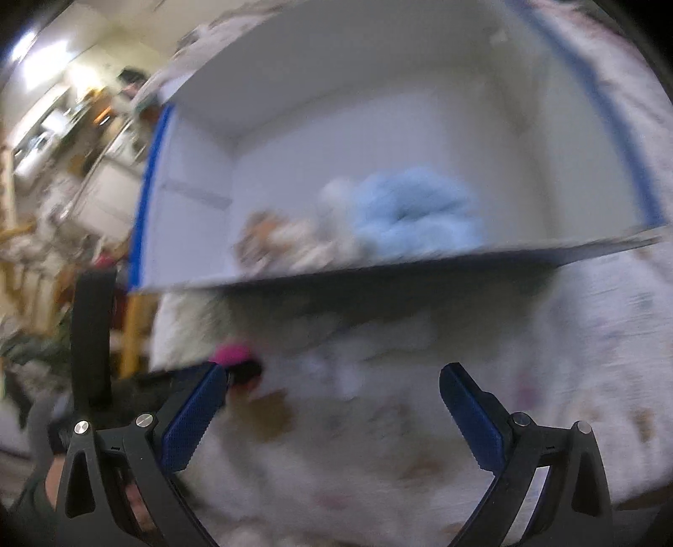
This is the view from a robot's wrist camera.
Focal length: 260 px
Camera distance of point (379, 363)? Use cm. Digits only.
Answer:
17.2
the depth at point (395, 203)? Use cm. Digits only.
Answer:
16.4
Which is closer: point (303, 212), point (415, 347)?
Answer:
point (415, 347)
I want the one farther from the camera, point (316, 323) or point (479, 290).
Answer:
point (316, 323)
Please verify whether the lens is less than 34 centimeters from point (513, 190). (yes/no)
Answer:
Yes.
